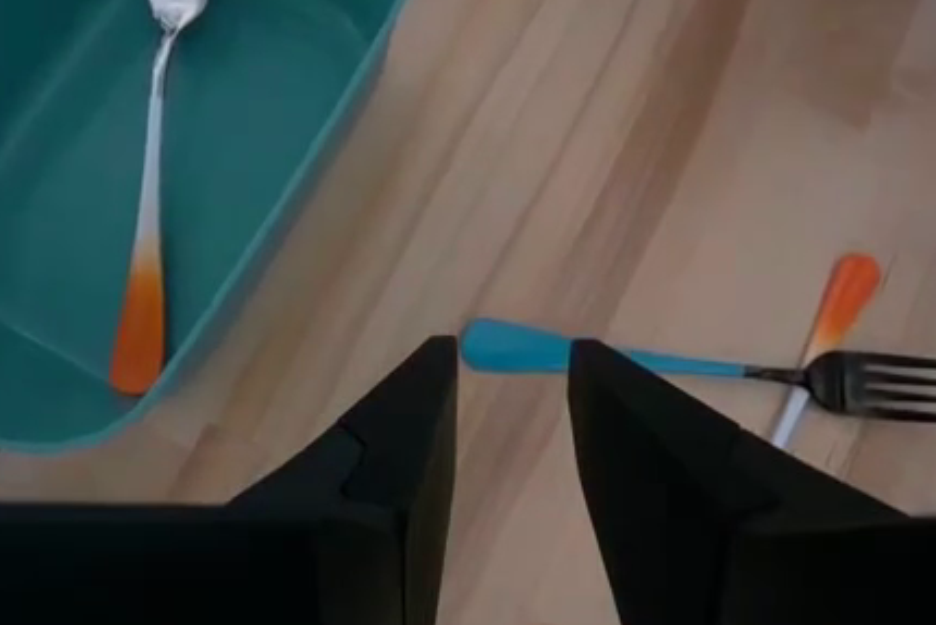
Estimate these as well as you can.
### A person stands in front of the camera, facing it. Which of their hands, right or left, is farther from the teal-blue-handled fork at [719, 369]?
right

### Suppose the robot wants the teal-blue-handled fork at [719, 369] dead centre in its view. Should it rotate the camera right or left?
right

